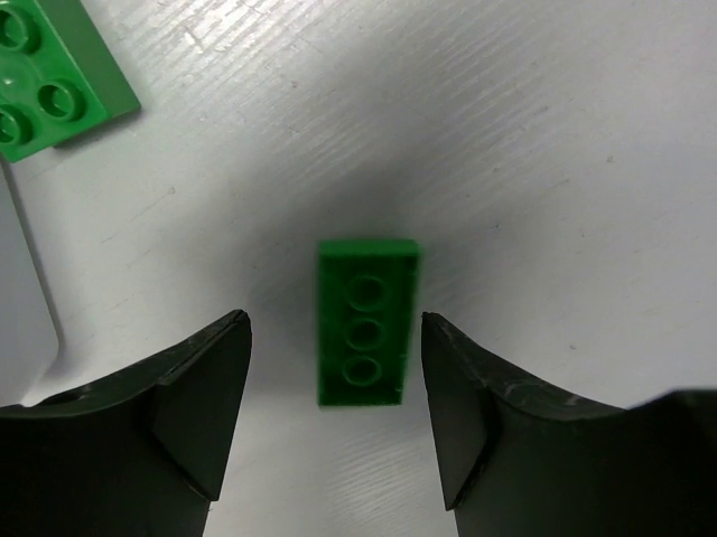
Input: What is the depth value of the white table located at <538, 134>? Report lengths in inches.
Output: Somewhere near 5.1 in.
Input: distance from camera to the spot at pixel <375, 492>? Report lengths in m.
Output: Estimated at 0.208 m.
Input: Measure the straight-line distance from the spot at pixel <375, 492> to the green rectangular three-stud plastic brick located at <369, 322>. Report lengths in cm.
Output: roughly 11.2 cm
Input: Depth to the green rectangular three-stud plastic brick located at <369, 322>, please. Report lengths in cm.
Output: About 14.1 cm.
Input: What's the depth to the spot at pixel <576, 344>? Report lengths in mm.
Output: Its depth is about 167 mm.
